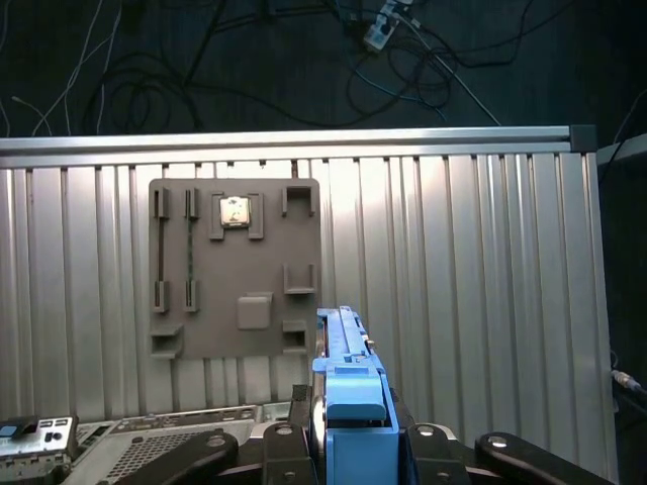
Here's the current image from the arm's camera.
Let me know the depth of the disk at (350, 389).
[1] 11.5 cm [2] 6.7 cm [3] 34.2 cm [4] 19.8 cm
[1]
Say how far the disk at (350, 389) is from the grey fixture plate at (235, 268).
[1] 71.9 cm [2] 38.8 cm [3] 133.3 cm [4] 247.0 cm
[2]
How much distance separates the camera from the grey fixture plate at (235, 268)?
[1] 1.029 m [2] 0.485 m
[2]
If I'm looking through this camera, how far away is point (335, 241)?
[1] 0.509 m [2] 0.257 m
[1]
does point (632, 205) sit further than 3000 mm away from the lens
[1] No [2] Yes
[1]
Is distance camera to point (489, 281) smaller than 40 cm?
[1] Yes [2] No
[2]
